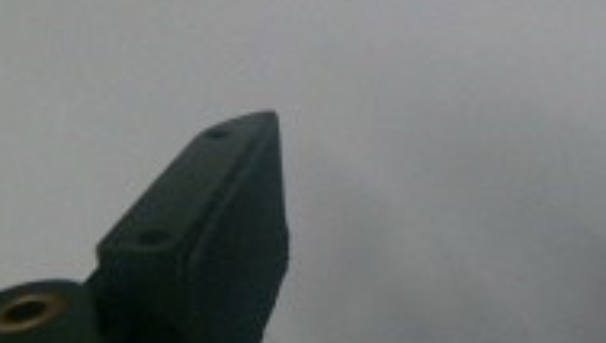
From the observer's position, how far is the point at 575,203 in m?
0.123

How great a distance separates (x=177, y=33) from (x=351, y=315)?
8.5cm

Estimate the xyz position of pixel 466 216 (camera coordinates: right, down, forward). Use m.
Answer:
(0.031, 0.008, 0.129)

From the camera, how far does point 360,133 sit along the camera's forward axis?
14.5 cm

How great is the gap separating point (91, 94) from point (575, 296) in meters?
0.116

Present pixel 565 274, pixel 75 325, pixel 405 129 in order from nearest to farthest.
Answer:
pixel 75 325, pixel 565 274, pixel 405 129

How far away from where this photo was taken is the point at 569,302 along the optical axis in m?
0.115

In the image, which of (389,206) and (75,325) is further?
(389,206)

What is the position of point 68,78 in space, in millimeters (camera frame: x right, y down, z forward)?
(-53, -22, 175)

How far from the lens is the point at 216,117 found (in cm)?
15.8

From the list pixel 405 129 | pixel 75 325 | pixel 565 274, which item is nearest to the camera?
pixel 75 325

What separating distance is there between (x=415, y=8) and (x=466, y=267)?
0.065m

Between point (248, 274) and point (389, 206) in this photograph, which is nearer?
point (248, 274)

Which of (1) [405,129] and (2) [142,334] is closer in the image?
(2) [142,334]

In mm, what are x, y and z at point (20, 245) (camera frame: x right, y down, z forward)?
(-55, 14, 154)

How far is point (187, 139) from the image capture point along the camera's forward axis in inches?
6.15

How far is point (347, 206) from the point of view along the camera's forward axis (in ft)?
0.450

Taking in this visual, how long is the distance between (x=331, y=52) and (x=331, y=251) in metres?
0.049

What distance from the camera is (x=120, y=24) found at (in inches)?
7.13

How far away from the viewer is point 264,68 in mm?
161

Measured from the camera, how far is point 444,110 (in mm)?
142

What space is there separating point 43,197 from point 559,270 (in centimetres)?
10.6

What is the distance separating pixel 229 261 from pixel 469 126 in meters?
0.075
